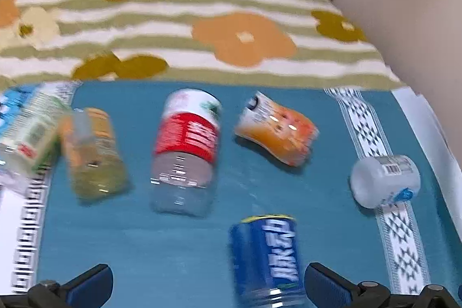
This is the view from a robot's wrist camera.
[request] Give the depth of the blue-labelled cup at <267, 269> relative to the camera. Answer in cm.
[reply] 22.9cm
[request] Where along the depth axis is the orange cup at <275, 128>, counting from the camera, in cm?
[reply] 31.1cm
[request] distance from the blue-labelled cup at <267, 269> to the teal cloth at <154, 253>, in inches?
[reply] 4.5in
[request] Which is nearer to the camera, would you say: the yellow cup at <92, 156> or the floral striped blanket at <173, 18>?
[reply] the yellow cup
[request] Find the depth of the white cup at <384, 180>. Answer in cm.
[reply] 28.9cm
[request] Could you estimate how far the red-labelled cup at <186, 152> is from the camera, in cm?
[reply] 27.3cm
